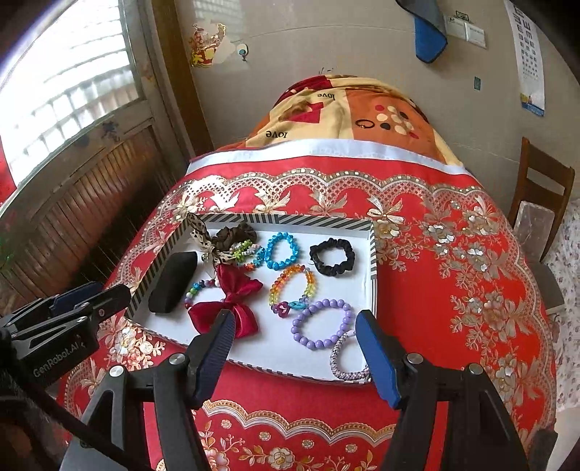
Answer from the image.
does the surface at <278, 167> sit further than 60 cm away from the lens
no

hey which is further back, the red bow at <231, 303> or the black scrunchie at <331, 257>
Farther: the black scrunchie

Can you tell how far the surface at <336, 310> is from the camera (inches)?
The depth is 10.4 in.

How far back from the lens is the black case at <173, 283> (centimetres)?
The depth is 29.1 cm.

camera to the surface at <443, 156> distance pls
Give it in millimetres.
I'd estimate 427 mm.

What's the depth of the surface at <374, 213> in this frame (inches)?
14.8 in.

